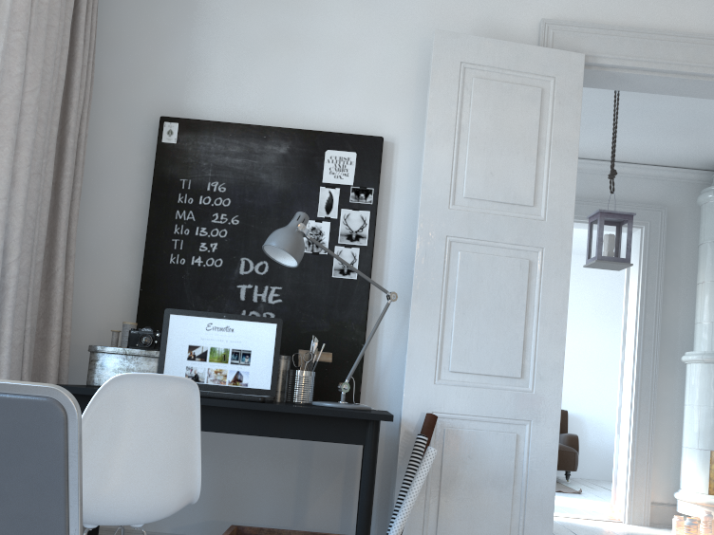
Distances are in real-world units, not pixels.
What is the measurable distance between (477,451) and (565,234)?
98 cm

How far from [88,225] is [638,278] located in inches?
178

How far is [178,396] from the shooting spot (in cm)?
227

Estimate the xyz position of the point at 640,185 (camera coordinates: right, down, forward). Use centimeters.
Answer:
(227, -66, 674)

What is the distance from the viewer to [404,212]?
142 inches

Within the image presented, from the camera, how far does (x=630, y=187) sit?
674 centimetres

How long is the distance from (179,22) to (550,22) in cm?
161

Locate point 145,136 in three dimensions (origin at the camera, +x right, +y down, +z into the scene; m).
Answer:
(-0.90, -0.56, 3.66)

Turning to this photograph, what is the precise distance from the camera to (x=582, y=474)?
10.3 m

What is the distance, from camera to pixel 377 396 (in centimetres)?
350

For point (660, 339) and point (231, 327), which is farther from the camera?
point (660, 339)

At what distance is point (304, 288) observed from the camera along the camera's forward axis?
11.5 ft

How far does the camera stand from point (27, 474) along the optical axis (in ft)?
3.72

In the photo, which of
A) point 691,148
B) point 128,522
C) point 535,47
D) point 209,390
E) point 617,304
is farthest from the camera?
point 617,304

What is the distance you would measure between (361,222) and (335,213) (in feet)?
0.37

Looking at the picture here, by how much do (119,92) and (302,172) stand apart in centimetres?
87

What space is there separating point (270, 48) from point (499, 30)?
3.30 feet

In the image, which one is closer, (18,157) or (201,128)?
(18,157)

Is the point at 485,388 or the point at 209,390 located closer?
the point at 209,390

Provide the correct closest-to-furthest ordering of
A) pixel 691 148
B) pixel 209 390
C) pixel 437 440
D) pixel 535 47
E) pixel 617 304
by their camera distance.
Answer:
pixel 209 390 → pixel 437 440 → pixel 535 47 → pixel 691 148 → pixel 617 304

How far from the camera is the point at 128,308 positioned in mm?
3557

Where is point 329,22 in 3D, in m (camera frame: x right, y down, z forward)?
(-0.12, -1.07, 3.74)

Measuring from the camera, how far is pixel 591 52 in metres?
3.68
